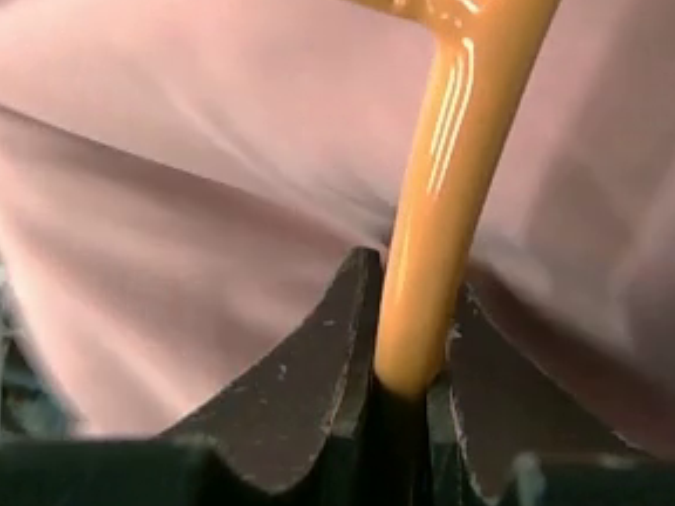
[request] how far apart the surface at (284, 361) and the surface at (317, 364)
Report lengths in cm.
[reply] 0.4 cm.
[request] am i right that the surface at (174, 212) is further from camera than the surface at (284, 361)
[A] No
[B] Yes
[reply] [B] Yes
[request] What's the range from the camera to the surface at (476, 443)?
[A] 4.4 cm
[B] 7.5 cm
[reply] [B] 7.5 cm
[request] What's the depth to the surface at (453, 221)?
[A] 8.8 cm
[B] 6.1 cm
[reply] [A] 8.8 cm
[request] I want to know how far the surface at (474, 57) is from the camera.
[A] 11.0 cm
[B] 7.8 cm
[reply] [B] 7.8 cm
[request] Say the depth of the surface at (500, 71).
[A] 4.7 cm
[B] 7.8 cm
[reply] [B] 7.8 cm
